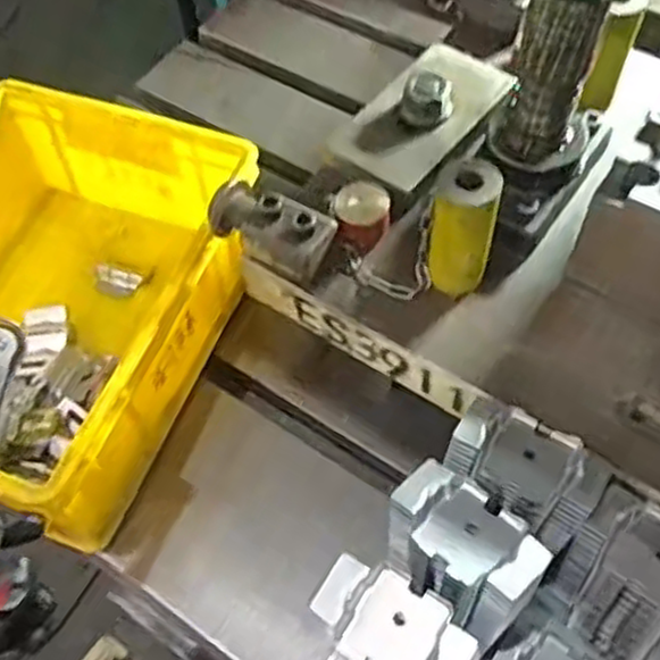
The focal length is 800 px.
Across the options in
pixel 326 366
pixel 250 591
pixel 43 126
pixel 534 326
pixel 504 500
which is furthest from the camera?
pixel 43 126

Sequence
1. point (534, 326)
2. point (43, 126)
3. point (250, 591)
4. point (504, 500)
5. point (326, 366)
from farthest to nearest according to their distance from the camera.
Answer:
point (43, 126), point (326, 366), point (250, 591), point (534, 326), point (504, 500)

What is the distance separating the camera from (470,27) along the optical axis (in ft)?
2.443

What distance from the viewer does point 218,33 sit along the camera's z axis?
36.69 inches

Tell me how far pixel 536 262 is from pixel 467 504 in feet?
0.646

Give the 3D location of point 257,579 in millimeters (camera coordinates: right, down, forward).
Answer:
(-56, 193, 614)

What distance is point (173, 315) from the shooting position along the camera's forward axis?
59.1 cm

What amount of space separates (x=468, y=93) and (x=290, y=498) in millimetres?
358

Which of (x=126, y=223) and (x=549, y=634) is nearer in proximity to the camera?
(x=549, y=634)

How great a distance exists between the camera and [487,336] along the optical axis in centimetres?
55.5

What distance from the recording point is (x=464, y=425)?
49.9cm

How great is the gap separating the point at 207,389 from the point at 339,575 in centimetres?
26.5

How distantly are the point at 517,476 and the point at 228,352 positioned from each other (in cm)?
30.4

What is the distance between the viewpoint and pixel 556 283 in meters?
0.570

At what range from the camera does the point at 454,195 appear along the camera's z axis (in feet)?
1.670

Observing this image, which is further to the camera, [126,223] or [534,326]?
[126,223]

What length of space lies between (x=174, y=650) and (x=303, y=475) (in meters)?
0.312

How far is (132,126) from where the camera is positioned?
0.697 m

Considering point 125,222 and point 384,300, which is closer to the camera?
point 384,300

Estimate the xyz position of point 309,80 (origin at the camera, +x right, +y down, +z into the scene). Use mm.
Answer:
(-23, -276, 900)

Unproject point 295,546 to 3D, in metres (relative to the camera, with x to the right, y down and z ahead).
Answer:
(-0.027, 0.172, 0.631)

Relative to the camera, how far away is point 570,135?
0.579 m

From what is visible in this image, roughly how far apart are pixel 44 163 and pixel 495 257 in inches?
18.12
